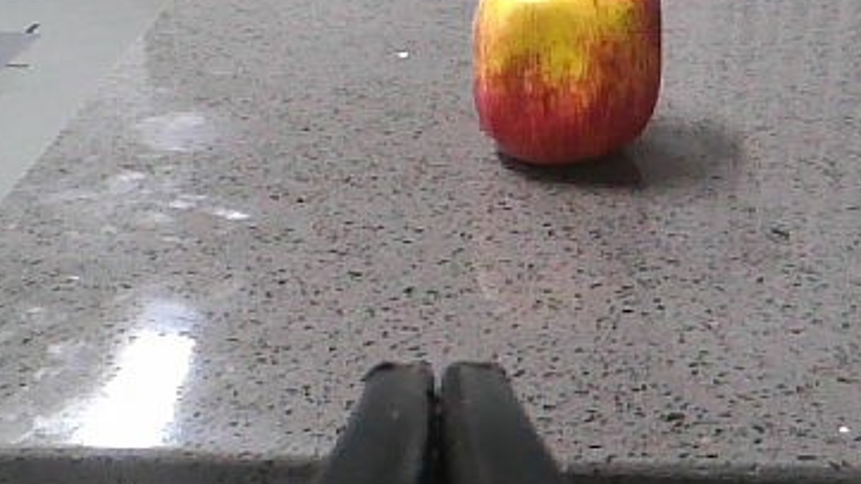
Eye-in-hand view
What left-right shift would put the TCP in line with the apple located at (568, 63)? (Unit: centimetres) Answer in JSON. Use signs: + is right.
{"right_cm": 4.7}
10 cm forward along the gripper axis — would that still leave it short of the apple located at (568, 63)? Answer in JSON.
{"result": true}
